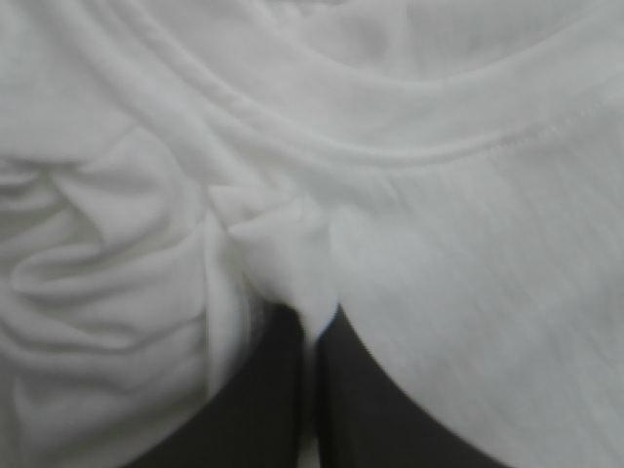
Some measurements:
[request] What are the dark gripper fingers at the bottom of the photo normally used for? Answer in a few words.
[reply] Grasping and holding objects.
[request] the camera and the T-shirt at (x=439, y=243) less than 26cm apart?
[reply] yes
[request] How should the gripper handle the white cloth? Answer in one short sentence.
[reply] Pinch a raised fold and lift it gently so the cloth doesn't snag or stretch.
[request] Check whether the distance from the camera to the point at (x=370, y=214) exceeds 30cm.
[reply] no
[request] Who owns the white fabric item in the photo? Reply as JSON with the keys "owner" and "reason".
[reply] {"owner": null, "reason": "The photo can't show who owns it."}
